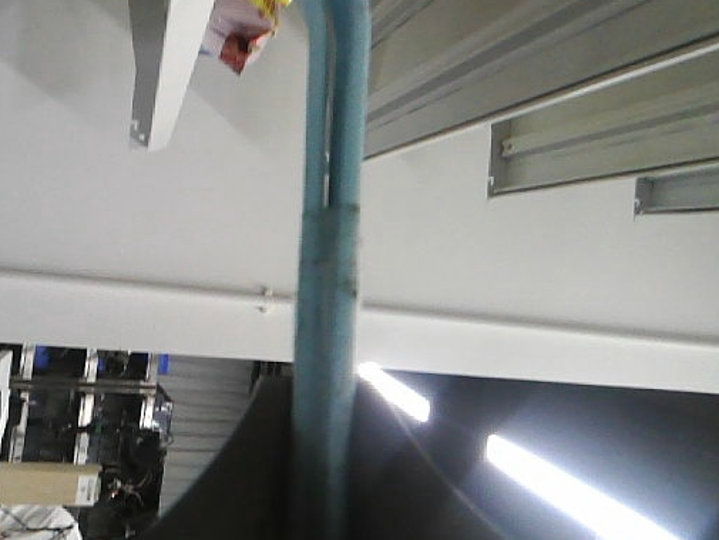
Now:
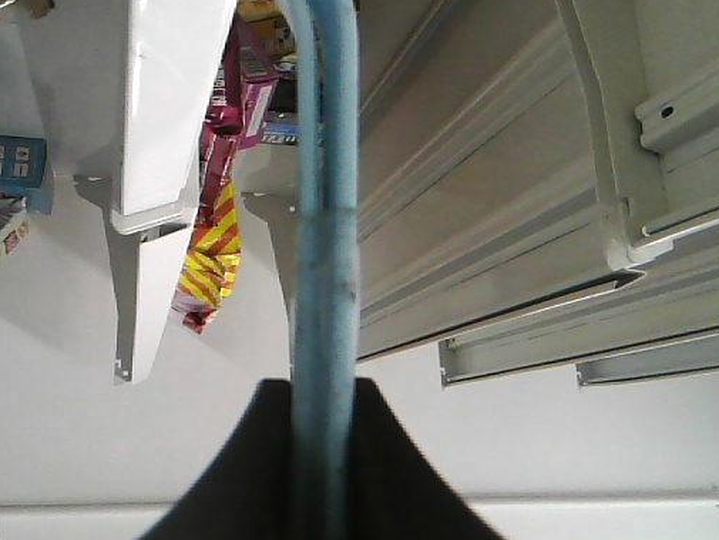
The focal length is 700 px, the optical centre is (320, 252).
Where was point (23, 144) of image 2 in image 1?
out of view
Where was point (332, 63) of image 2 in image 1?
moved
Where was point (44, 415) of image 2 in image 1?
[50, 174]
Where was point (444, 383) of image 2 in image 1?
[491, 194]
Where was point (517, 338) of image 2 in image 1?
[590, 146]
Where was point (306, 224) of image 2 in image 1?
moved
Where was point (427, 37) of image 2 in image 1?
out of view
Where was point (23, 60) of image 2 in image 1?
out of view
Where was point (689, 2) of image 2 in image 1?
out of view
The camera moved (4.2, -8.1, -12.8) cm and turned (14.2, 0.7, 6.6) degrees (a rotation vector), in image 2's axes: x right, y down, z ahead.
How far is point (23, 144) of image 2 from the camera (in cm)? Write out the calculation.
In image 1: out of view, so can't triangulate
Depth by eye ≈ 103.3 cm
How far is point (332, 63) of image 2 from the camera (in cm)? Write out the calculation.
In image 1: it moved, so can't triangulate
Depth by eye ≈ 10.0 cm
